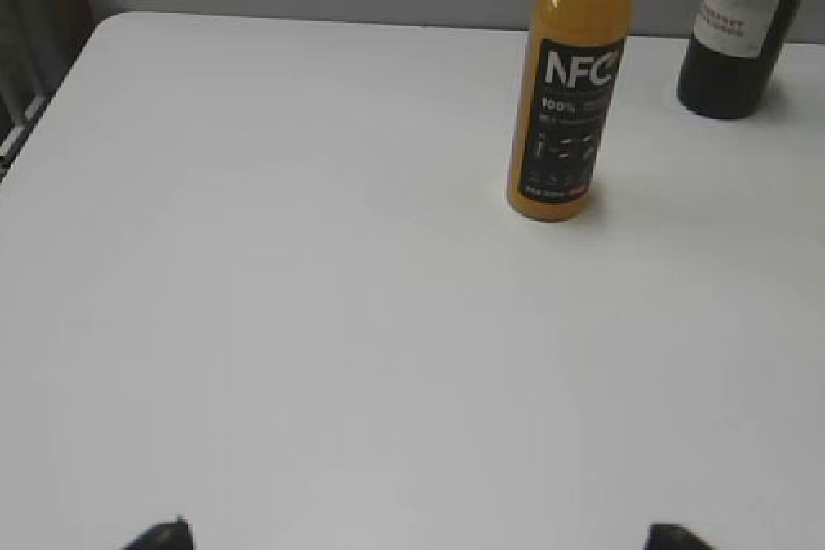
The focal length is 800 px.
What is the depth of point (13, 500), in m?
0.395
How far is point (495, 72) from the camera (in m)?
0.636
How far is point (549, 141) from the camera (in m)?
0.474
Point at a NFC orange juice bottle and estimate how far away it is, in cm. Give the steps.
Location: (573, 53)
Edges: (520, 94), (606, 115)
Apparent span = sqrt((606 - 520)^2 + (115 - 94)^2) = 89 px
Actual span: about 5.1 cm
Depth = focal length * actual span / apparent span = 800 * 5.1 / 89 = 45.8 cm
